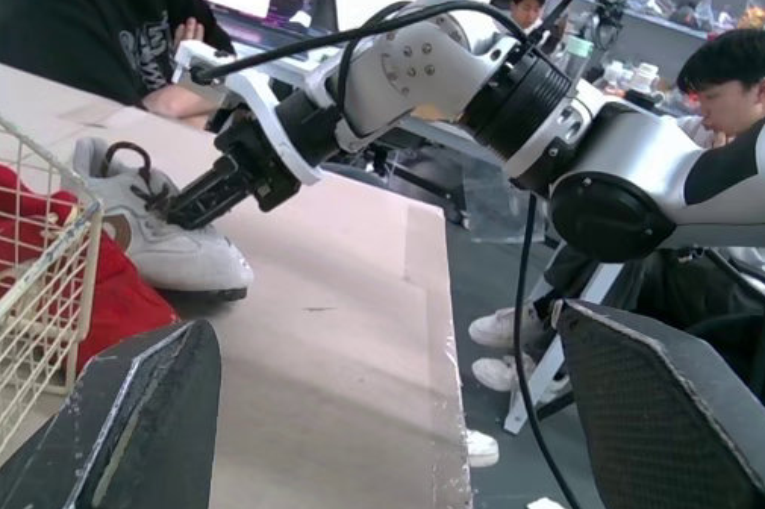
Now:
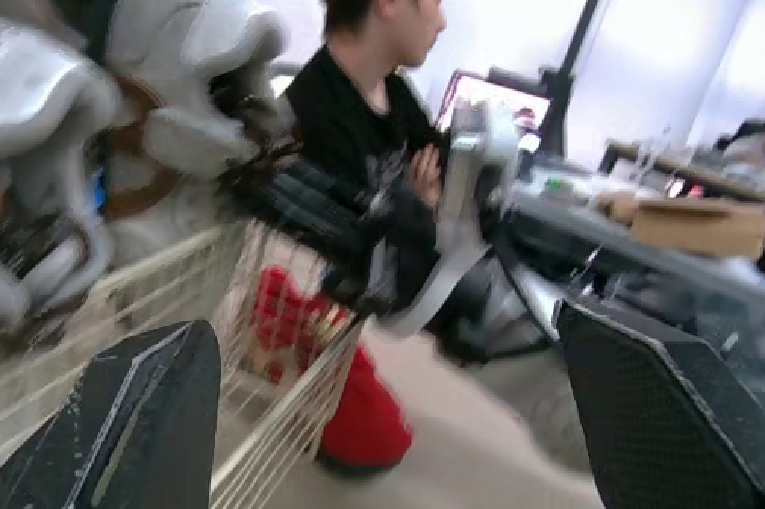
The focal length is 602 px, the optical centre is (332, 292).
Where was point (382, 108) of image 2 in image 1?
out of view
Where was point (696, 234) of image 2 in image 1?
hidden
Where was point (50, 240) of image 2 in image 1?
out of view
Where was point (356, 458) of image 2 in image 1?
hidden
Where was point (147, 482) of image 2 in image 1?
on the gripper
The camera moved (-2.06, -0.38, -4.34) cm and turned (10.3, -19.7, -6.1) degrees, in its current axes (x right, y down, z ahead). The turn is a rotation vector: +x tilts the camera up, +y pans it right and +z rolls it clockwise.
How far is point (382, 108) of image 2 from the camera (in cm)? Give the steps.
Match in image 1: out of view, so can't triangulate
Depth by eye ≈ 111.7 cm
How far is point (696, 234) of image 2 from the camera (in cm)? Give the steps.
Match in image 1: hidden, so can't triangulate
Depth by eye ≈ 108.9 cm
